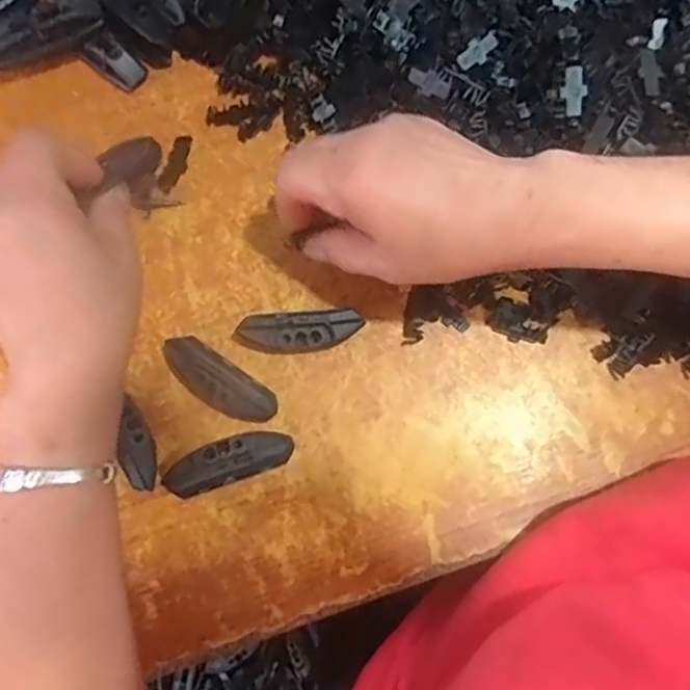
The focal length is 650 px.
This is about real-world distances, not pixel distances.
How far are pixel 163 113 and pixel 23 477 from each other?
0.242m

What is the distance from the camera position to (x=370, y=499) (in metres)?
0.368

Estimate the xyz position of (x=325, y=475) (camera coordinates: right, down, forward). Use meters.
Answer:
(-0.011, 0.074, 0.370)

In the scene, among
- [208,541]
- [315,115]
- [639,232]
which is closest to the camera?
[639,232]

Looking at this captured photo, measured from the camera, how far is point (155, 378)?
37.7cm

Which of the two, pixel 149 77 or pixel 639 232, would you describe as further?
pixel 149 77

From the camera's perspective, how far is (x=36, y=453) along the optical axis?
0.938 feet

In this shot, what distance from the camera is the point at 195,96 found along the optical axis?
41.5 centimetres

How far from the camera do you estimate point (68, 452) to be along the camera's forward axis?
0.289m

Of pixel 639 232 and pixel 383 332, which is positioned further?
pixel 383 332

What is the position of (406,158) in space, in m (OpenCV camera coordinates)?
(0.028, -0.083, 0.292)

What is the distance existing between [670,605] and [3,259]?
320 mm

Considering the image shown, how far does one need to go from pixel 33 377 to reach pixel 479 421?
234mm

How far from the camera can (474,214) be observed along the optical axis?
0.951 ft

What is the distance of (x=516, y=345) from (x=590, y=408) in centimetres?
5.6

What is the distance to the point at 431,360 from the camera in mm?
380

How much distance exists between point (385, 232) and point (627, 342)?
175 millimetres

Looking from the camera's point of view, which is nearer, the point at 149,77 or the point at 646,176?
the point at 646,176

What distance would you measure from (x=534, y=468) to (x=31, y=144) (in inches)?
12.22

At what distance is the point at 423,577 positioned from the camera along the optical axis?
35.9 centimetres

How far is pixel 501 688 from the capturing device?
277 millimetres

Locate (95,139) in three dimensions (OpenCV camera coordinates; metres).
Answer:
(-0.155, -0.127, 0.403)

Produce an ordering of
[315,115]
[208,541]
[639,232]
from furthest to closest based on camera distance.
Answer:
[315,115]
[208,541]
[639,232]
